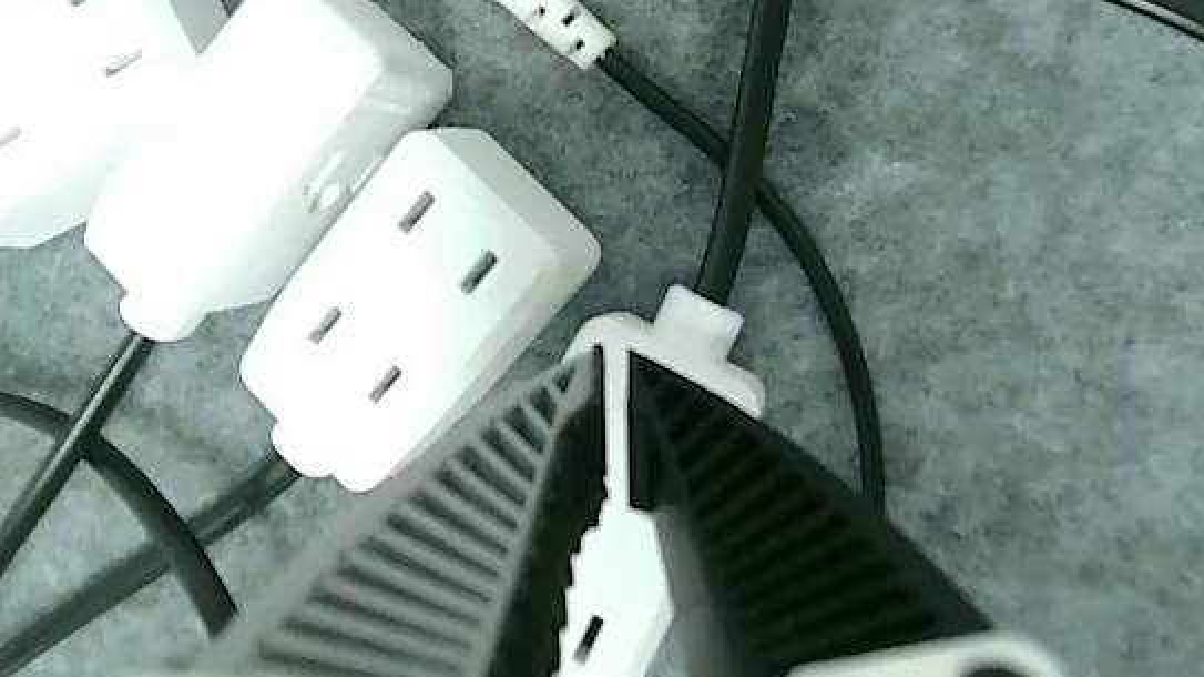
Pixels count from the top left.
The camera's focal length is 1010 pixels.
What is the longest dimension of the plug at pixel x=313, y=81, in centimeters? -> 5.0
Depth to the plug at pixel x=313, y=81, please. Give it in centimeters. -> 12.0
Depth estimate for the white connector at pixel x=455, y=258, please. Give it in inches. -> 4.7
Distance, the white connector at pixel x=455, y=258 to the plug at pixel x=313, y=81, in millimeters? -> 27
